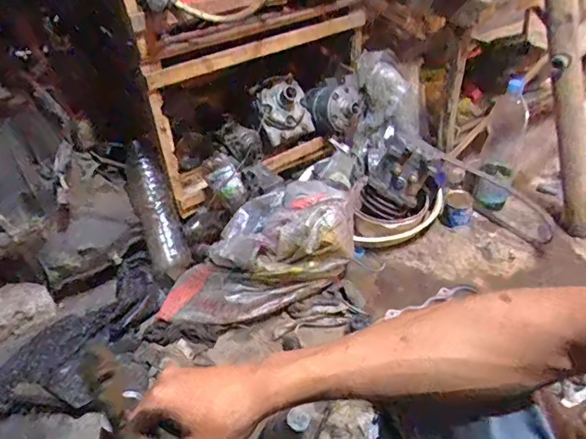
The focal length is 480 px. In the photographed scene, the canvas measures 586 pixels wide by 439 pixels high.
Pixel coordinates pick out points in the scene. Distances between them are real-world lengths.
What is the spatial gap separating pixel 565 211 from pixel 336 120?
589mm

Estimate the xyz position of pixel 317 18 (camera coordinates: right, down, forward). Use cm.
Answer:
(6.1, -49.5, 118.9)

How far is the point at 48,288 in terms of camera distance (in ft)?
3.35

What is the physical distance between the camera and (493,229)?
1156mm

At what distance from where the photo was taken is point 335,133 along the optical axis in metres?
1.25

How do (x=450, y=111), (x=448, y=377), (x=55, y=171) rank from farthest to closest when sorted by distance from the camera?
(x=450, y=111), (x=55, y=171), (x=448, y=377)

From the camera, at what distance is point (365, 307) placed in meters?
1.00

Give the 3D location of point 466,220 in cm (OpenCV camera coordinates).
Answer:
(42.5, 0.4, 117.4)

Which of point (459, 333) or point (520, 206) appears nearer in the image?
point (459, 333)

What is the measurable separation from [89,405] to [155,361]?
0.13 meters

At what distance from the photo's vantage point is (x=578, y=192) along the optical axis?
45.46 inches

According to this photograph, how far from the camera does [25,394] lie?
2.781ft

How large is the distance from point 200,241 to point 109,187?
0.841ft

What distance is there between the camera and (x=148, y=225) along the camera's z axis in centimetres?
111.2

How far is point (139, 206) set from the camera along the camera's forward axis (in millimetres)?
1141

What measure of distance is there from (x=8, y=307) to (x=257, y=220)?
21.48 inches

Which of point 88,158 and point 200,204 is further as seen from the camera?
point 200,204

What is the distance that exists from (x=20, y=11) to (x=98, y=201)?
385 mm

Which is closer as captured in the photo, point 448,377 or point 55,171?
point 448,377

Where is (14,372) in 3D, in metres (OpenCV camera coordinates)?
(-0.534, 0.294, 0.920)

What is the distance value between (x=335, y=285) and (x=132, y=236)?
463 millimetres

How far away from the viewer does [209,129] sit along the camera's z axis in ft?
3.94

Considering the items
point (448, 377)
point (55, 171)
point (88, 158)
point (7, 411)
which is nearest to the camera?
point (448, 377)
